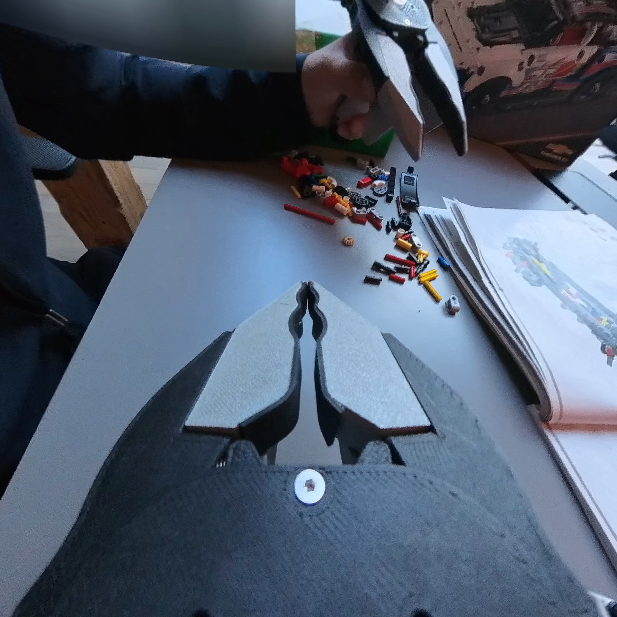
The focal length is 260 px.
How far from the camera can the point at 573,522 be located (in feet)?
0.50

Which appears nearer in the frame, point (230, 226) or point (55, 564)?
point (55, 564)

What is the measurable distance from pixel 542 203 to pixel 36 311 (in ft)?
2.02

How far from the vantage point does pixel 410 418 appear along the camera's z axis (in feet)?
0.22

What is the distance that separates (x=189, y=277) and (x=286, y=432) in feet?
0.63

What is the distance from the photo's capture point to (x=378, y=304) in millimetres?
235

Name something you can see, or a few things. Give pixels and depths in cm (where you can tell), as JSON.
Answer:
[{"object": "green bin", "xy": [377, 147]}, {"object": "toy car box", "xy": [534, 73], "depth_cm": 43.3}]

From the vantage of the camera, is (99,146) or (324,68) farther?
(99,146)

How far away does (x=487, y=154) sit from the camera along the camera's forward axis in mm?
483

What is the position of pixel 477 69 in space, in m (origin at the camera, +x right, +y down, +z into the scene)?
(0.300, -0.425, 0.460)

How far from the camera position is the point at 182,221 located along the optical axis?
10.64 inches

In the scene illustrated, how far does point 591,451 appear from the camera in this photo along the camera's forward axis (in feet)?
0.57

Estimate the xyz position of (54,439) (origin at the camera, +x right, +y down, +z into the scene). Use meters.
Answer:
(-0.144, 0.074, 0.147)

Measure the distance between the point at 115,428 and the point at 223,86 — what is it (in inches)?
14.26

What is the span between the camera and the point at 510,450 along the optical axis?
0.17 m

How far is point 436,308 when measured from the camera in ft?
0.79

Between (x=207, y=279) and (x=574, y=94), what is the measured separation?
2.130 feet

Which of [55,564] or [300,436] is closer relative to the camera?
[55,564]
